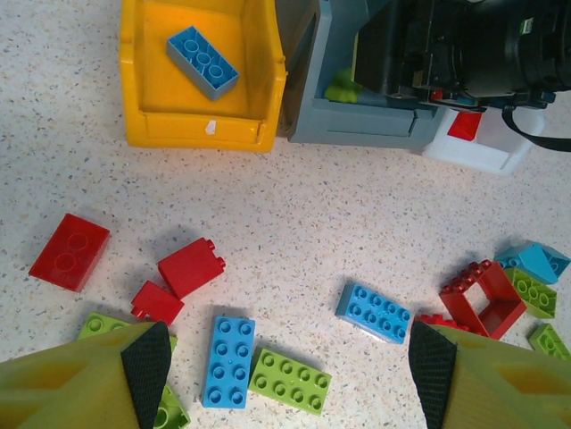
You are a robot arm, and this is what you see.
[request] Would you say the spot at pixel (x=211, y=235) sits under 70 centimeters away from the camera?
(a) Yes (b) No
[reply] a
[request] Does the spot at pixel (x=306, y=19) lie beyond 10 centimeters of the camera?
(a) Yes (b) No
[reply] a
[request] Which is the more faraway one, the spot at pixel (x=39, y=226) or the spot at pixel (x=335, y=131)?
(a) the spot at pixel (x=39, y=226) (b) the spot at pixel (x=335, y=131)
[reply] b
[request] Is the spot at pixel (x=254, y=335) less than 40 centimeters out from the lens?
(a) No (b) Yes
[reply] b
